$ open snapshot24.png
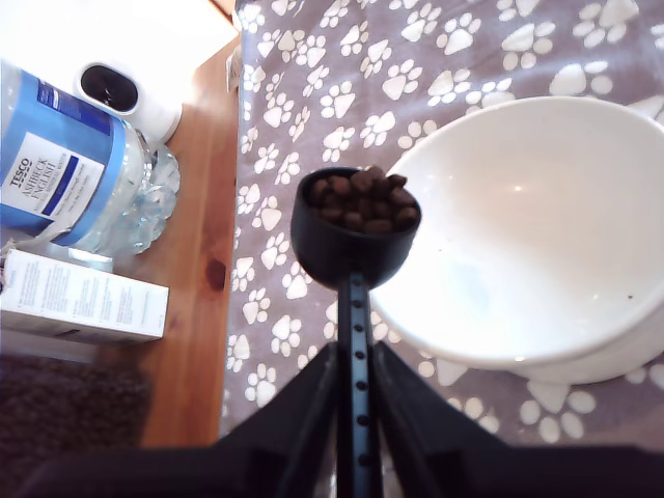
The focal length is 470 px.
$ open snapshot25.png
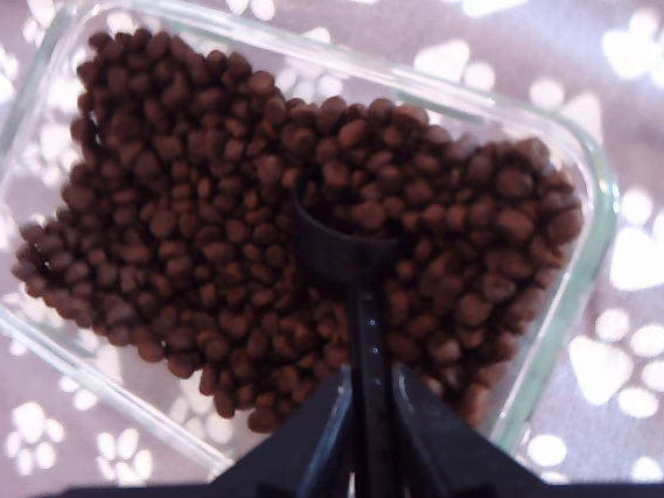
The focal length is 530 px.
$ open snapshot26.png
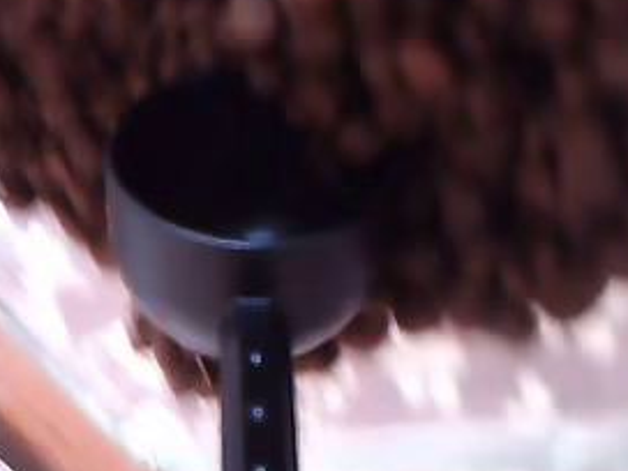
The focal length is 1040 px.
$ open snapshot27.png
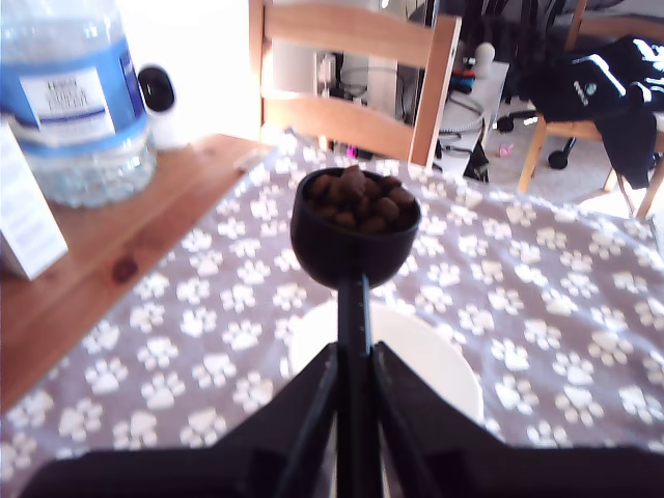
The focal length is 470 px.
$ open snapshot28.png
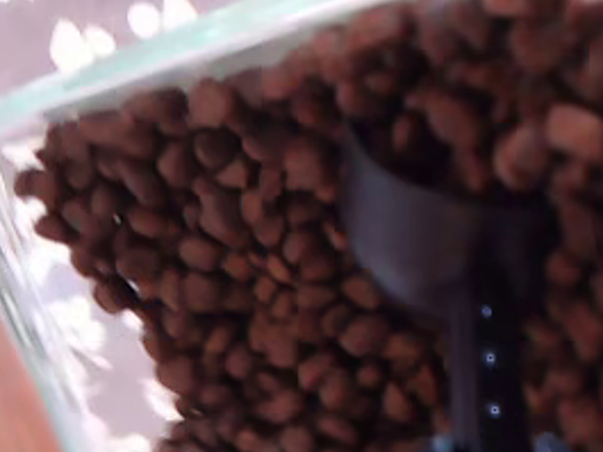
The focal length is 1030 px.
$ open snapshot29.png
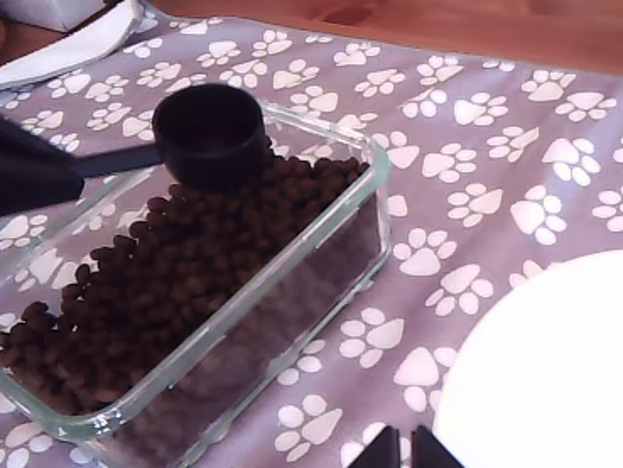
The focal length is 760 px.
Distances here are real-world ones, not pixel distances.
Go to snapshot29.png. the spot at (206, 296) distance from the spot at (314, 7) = 13.5 in.
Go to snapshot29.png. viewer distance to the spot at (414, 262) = 15.0 in.
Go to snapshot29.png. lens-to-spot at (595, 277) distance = 9.0 in.
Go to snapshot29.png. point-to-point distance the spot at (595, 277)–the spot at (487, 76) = 11.0 in.
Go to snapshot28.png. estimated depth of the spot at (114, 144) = 8.3 in.
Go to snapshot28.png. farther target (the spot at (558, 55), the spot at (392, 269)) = The spot at (392, 269).
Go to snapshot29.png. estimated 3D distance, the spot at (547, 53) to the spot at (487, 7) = 3.2 in.
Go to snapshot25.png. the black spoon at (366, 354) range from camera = 4.8 in.
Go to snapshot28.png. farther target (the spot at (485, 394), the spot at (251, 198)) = The spot at (251, 198).
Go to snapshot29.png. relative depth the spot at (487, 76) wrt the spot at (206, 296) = 5.3 in.
